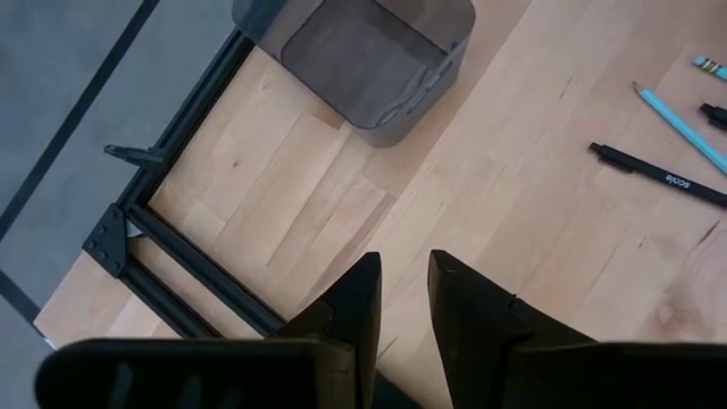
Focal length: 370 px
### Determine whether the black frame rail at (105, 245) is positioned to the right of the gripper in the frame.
no

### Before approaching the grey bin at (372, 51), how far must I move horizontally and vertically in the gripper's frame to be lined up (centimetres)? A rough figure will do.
1 centimetre left / 8 centimetres up

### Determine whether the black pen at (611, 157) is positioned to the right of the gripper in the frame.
yes

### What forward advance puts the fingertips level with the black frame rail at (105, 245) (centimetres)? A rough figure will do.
approximately 26 centimetres

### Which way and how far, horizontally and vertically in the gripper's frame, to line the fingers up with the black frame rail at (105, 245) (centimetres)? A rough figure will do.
29 centimetres left / 12 centimetres down

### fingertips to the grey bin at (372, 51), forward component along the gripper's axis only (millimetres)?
approximately 326 millimetres

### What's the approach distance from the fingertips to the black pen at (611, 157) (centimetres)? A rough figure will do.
approximately 22 centimetres

